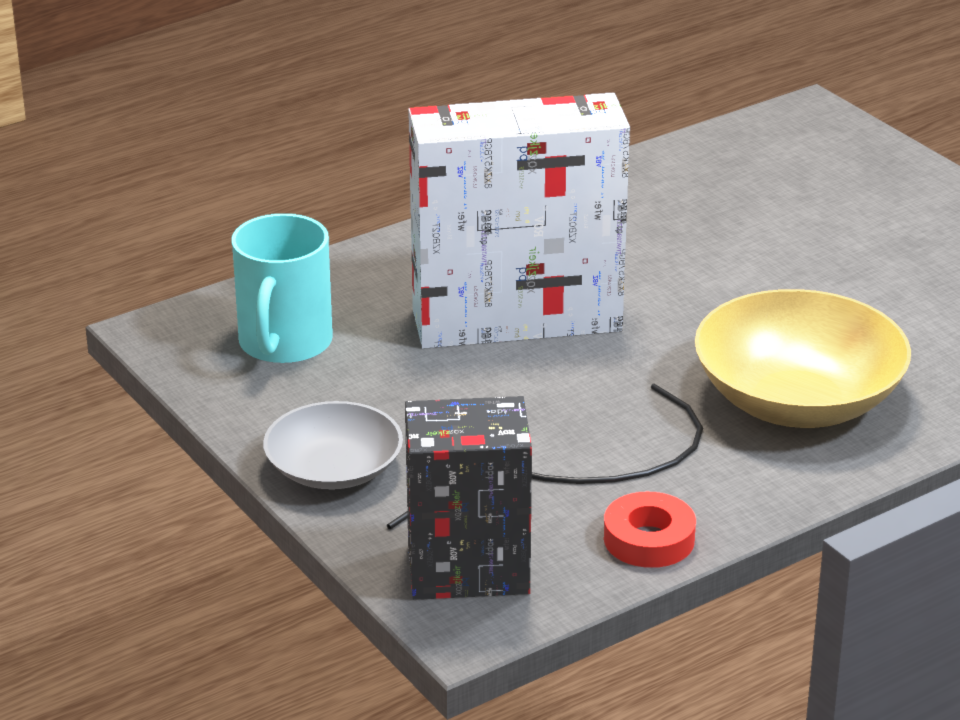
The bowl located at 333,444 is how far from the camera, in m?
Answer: 1.86
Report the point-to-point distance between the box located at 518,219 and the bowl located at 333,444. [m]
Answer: 0.24
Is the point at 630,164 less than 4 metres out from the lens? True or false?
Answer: true
